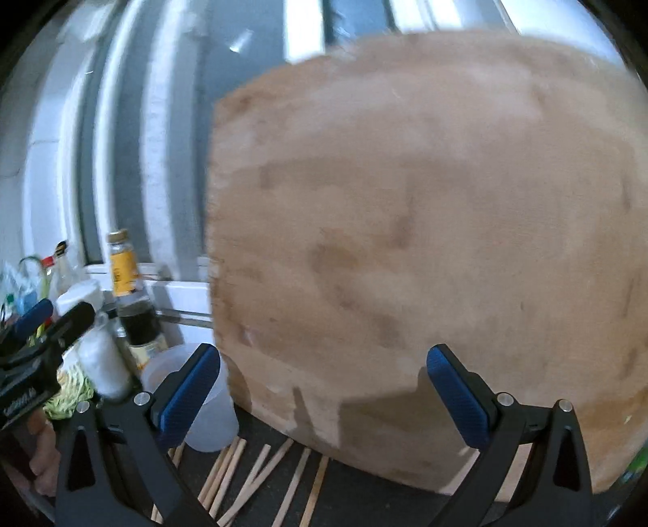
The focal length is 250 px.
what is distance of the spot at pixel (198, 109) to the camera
29.6 cm
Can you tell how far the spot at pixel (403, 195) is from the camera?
13.6 cm
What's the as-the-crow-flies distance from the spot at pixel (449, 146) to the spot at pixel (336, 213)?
8.5 cm
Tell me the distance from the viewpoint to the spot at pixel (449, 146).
11.6 cm
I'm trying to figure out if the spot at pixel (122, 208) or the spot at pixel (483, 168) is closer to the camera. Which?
the spot at pixel (483, 168)
